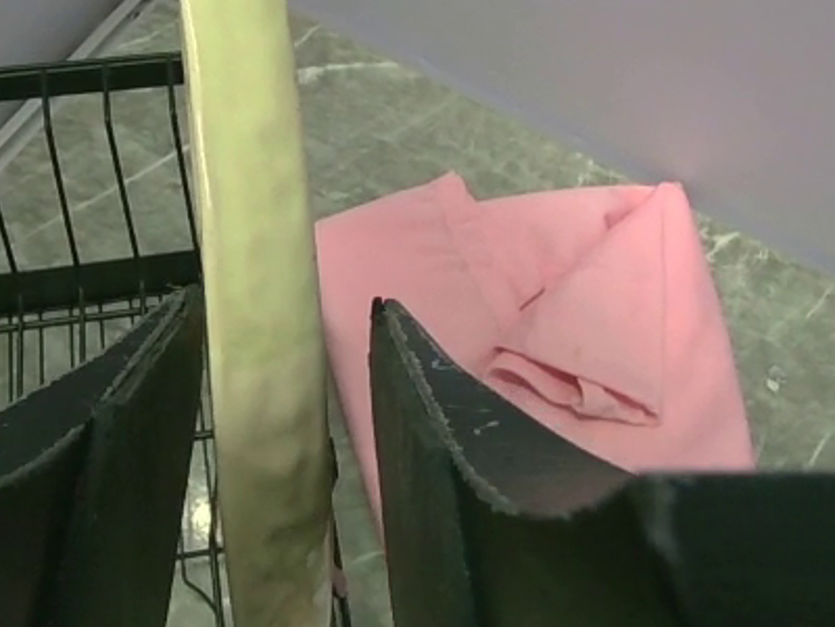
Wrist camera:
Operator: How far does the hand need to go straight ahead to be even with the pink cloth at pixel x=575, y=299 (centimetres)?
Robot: 19.7 cm
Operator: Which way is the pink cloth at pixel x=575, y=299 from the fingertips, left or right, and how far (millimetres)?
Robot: Right: 159 mm
